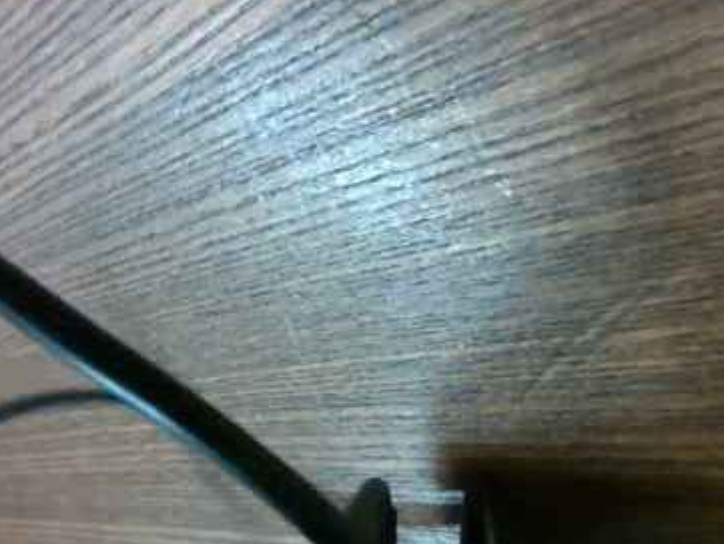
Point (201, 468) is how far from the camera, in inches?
5.4

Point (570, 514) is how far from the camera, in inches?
3.4

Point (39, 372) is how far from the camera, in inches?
6.7

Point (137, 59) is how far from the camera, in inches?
4.5

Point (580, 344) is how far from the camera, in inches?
3.1

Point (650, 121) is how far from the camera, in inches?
2.6

